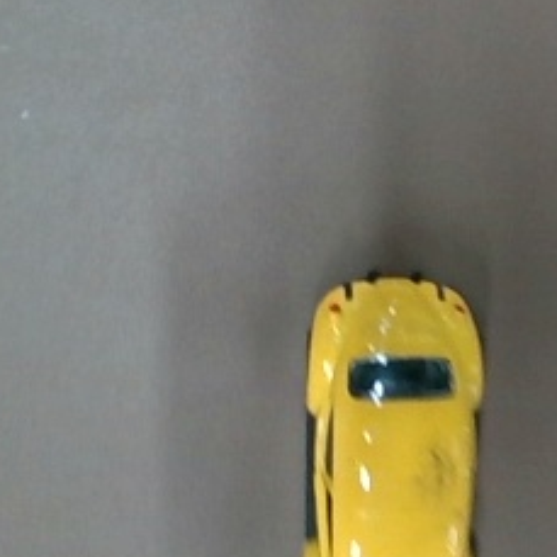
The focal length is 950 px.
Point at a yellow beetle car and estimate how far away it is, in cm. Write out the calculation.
Position in the image: (392, 390)
Opposite edges: (307, 465), (475, 469)
Size in pixels = √((475 - 307)² + (469 - 465)²) = 168 px
True size ≈ 4.3 cm
Depth = focal length × true size / size in pixels = 950 × 4.3 / 168 = 24.3 cm
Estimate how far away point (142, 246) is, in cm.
24.6
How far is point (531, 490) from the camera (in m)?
0.268
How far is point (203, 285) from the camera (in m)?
0.250
